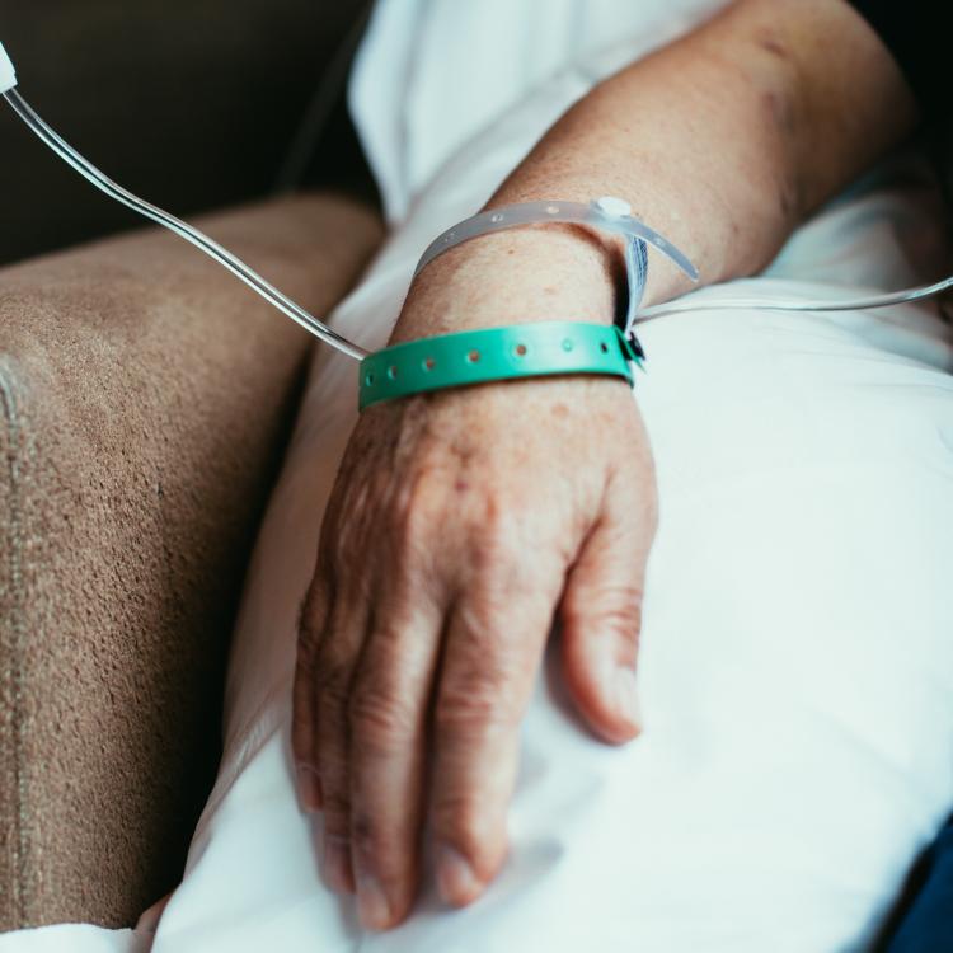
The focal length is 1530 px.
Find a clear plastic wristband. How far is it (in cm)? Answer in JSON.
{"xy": [574, 214], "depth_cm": 44.8}
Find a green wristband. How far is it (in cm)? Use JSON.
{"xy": [496, 357], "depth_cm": 40.0}
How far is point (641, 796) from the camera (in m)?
0.377
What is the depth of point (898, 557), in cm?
41.0
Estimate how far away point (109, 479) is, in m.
0.445
